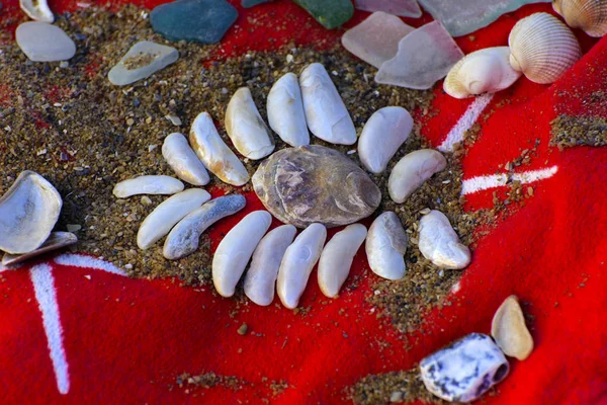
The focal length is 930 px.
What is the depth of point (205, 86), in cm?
33.6
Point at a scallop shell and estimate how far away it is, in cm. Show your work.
Pixel: (542, 48)
Endpoints: (512, 29), (573, 65)
Apparent size = sqrt((573 - 512)^2 + (65 - 29)^2) = 71 px
Actual size: about 2.4 cm
Depth = focal length * actual size / apparent size = 930 * 2.4 / 71 = 31.4 cm
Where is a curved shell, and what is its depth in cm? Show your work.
Pixel: (481, 73)
Endpoints: (443, 87), (509, 63)
Apparent size = sqrt((509 - 443)^2 + (87 - 63)^2) = 70 px
Actual size: about 2.4 cm
Depth = focal length * actual size / apparent size = 930 * 2.4 / 70 = 31.9 cm
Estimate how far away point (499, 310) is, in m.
0.272
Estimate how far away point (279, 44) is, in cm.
35.0
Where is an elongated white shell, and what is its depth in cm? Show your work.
Pixel: (238, 250)
Endpoints: (217, 290), (261, 211)
Apparent size = sqrt((261 - 217)^2 + (290 - 211)^2) = 90 px
Actual size: about 2.9 cm
Depth = focal length * actual size / apparent size = 930 * 2.9 / 90 = 30.0 cm
